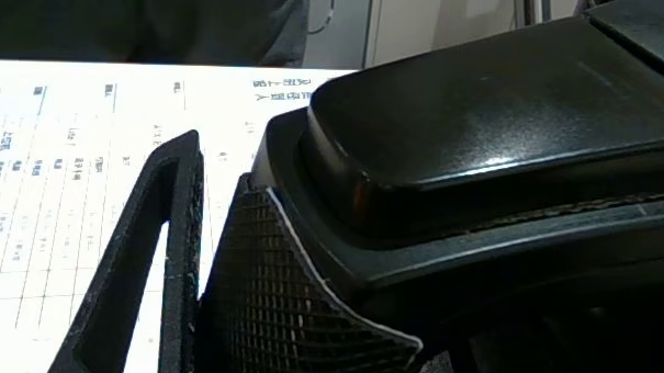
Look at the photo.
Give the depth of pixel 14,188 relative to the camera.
13.4 in
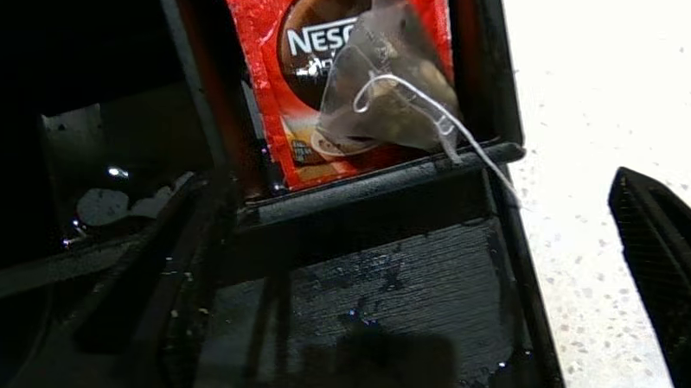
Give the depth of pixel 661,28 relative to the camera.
8.7 in
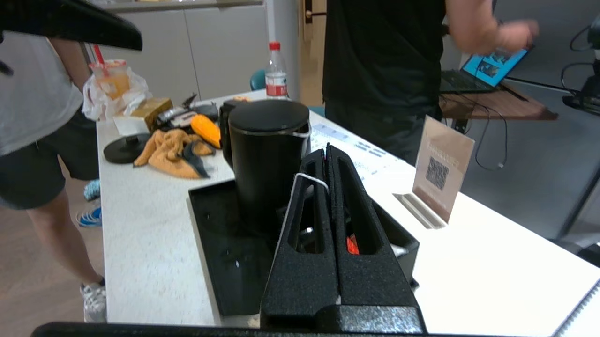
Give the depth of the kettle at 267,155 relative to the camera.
16.4 in
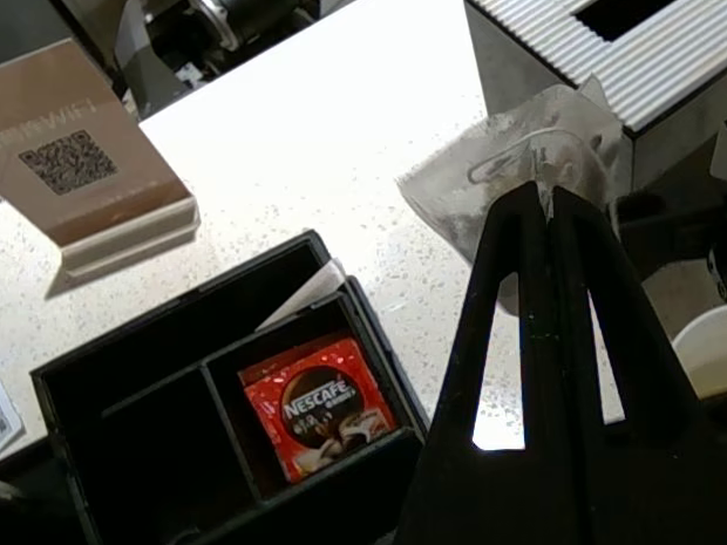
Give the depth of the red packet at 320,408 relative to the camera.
16.4 in
